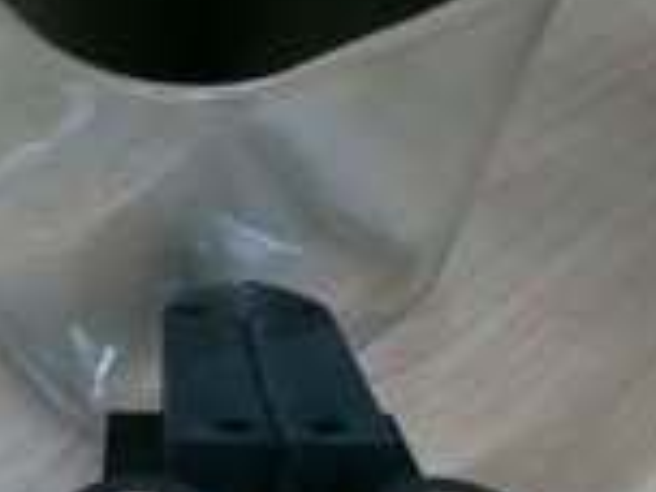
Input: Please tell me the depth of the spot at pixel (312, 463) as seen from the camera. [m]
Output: 0.082 m
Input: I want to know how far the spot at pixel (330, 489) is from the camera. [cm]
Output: 8.2 cm
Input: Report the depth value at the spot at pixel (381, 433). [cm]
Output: 8.4 cm
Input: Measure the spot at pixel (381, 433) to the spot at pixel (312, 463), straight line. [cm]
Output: 0.7 cm
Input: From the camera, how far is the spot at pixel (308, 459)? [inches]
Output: 3.2 in
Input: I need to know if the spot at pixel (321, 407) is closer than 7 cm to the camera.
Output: No
